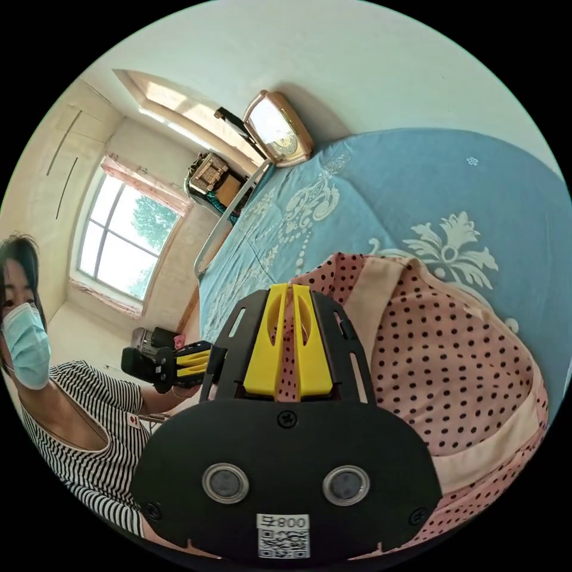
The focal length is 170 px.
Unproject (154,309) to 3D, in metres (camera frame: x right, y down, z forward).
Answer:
(-3.238, 0.449, 3.288)

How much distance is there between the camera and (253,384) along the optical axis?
0.060m

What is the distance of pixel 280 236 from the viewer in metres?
0.535

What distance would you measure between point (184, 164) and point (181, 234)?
1.350 meters

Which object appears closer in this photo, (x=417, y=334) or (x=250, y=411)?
(x=250, y=411)

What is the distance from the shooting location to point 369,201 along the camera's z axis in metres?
0.303

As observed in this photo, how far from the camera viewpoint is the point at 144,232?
2.524 meters

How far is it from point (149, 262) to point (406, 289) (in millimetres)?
4208

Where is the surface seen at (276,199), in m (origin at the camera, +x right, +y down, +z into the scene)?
(-0.051, -0.421, 0.703)

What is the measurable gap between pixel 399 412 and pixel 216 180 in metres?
2.710

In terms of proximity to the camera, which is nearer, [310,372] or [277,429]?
[277,429]

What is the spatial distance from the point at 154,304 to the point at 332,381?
4.503 m

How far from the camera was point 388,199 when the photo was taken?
26.7 centimetres

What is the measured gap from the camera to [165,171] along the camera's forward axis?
6.746 feet

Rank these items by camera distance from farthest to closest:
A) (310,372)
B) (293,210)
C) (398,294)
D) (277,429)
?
(293,210)
(398,294)
(310,372)
(277,429)

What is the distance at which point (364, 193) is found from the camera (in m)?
0.322

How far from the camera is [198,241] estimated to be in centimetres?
303.0

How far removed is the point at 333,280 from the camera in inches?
10.60

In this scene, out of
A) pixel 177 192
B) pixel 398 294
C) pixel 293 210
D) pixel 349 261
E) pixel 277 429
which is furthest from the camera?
pixel 177 192

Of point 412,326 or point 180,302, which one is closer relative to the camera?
point 412,326

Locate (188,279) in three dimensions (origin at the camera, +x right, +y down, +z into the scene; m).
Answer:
(-2.205, -0.263, 3.327)

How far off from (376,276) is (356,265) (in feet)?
0.136

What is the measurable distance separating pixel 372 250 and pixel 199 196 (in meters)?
2.810
